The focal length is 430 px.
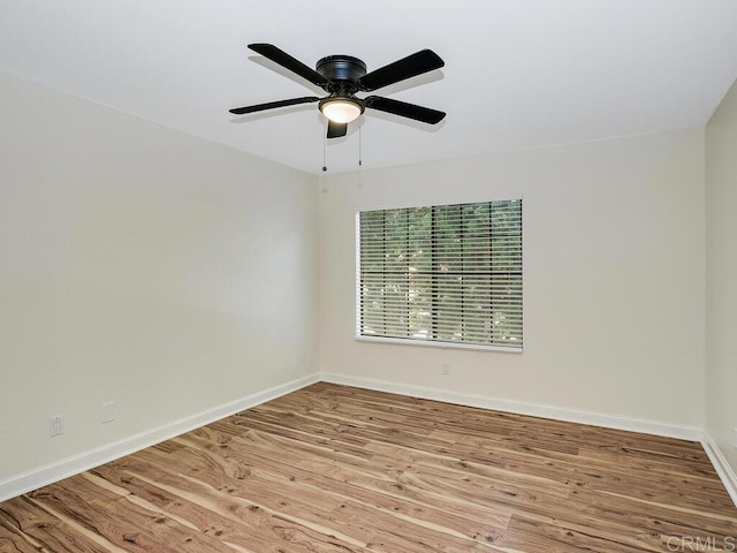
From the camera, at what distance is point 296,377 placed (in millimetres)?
4840

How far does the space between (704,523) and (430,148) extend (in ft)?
10.6

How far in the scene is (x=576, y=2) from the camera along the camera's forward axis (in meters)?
1.82

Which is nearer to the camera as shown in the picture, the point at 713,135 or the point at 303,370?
the point at 713,135

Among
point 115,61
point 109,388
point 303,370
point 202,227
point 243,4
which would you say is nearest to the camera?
point 243,4

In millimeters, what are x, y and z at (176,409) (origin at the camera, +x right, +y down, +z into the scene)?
(-1562, 1083, 3541)

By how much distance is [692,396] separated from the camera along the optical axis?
134 inches

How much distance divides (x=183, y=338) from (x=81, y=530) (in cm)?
156

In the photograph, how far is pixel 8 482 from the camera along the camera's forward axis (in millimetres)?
2535

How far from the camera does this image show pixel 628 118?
316 centimetres

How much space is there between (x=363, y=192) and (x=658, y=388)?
3328mm

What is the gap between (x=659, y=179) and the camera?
3.48m

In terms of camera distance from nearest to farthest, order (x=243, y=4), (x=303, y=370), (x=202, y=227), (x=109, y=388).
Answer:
(x=243, y=4) < (x=109, y=388) < (x=202, y=227) < (x=303, y=370)

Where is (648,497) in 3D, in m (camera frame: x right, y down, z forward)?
(1.65, 1.30, 2.56)

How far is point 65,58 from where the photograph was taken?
7.68ft

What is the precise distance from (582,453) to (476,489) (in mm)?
1031

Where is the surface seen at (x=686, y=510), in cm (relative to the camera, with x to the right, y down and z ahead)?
(177, 130, 241)

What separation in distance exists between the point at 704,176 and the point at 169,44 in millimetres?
3769

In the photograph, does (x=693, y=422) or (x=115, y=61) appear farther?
(x=693, y=422)

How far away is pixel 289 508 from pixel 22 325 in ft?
6.31

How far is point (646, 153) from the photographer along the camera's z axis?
3.52m

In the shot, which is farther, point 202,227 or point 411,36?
point 202,227

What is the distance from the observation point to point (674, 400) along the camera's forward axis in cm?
345
